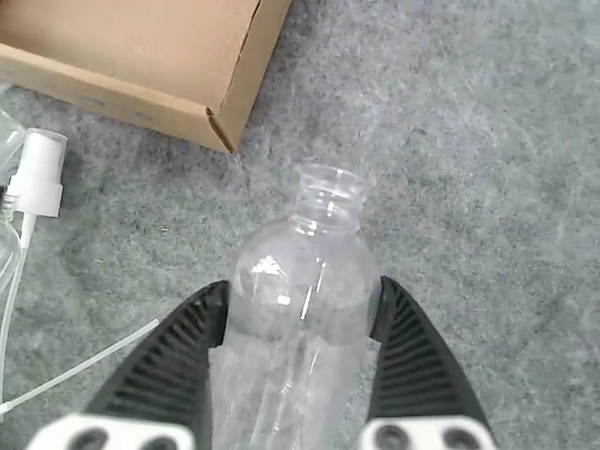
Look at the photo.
Looking at point (280,95) and point (430,401), the camera sits closer to point (430,401).
From the viewpoint of this photo, point (135,120) is 8.4 in away.
Point (401,341) lies at roughly 4.1 in from the camera.
Looking at point (335,57) and point (490,395), the camera sits closer to point (490,395).
